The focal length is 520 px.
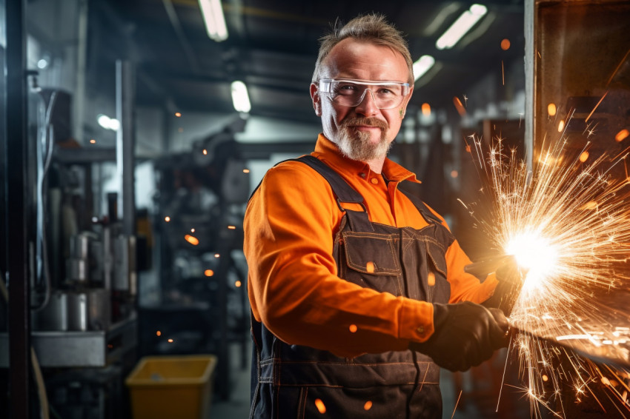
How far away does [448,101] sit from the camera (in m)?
8.55

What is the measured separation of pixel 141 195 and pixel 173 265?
429 centimetres

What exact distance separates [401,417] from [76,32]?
5702 mm

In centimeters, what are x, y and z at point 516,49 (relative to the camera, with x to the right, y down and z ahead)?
(232, -185, 599)

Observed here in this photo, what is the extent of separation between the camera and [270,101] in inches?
414

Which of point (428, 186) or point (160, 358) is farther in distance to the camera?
point (428, 186)

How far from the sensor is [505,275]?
1445 mm

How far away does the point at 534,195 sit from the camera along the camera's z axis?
1618mm

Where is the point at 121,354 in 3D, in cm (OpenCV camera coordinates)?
(-110, 82, 295)

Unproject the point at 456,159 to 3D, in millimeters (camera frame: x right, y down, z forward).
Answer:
(2062, -730, 7598)

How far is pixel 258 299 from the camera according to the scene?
131 centimetres

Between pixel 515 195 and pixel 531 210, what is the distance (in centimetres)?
8

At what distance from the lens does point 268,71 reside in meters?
8.18

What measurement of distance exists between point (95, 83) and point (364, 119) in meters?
6.23

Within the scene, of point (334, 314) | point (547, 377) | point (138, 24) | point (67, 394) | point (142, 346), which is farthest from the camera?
point (138, 24)

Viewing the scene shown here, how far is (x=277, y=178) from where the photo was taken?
140 centimetres

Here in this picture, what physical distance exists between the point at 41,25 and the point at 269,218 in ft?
16.2

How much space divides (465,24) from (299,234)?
457 centimetres

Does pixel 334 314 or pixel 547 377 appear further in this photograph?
pixel 547 377

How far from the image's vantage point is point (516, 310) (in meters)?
1.57

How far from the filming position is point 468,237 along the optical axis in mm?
4285

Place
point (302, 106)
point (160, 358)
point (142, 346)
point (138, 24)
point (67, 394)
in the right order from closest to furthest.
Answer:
1. point (67, 394)
2. point (160, 358)
3. point (142, 346)
4. point (138, 24)
5. point (302, 106)

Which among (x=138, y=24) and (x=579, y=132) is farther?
(x=138, y=24)
